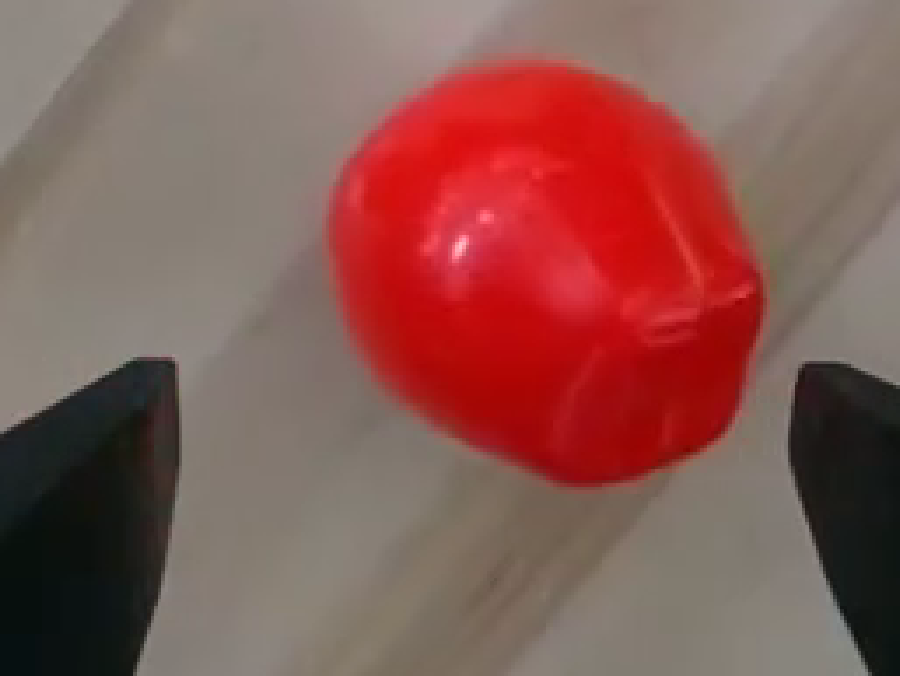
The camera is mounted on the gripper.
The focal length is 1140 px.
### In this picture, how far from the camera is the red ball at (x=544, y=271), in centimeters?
13.9 cm

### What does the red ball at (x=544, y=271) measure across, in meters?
0.054 m

